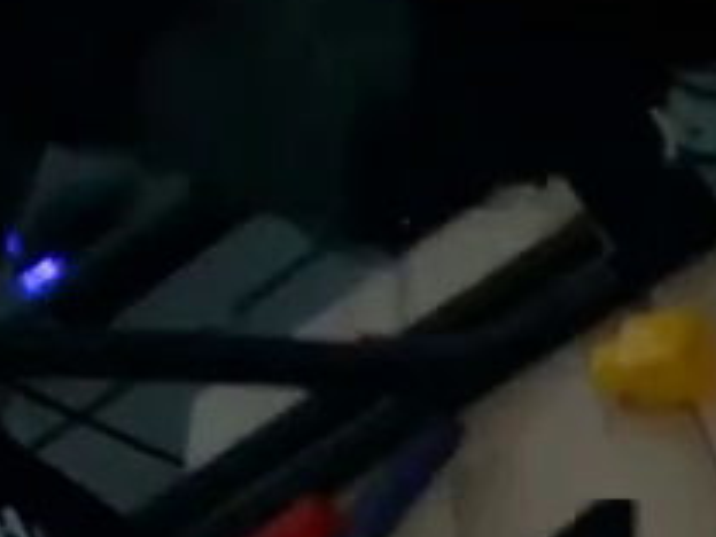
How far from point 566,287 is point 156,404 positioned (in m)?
0.340

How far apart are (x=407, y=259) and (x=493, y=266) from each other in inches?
3.92

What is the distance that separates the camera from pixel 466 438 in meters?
0.602

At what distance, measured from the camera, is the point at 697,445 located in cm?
48.2

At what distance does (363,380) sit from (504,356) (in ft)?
0.250

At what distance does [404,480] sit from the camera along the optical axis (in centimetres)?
59.7

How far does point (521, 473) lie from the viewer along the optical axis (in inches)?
21.71

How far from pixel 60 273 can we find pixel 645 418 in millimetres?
609

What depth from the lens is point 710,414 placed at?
488 millimetres

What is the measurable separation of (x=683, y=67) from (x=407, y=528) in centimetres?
45.8

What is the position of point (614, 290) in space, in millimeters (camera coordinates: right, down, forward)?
(135, 11, 584)

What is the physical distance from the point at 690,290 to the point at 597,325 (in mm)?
57

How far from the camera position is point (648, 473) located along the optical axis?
491 mm

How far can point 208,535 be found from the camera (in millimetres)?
678

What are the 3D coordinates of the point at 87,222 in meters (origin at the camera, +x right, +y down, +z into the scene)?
(-0.216, -0.036, 1.020)

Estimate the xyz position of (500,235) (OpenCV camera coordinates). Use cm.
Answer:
(9.0, -2.1, 70.8)

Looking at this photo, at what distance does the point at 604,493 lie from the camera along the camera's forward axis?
0.501 meters

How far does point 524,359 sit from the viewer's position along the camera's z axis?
1.993 ft

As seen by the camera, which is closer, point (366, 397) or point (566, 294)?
point (566, 294)
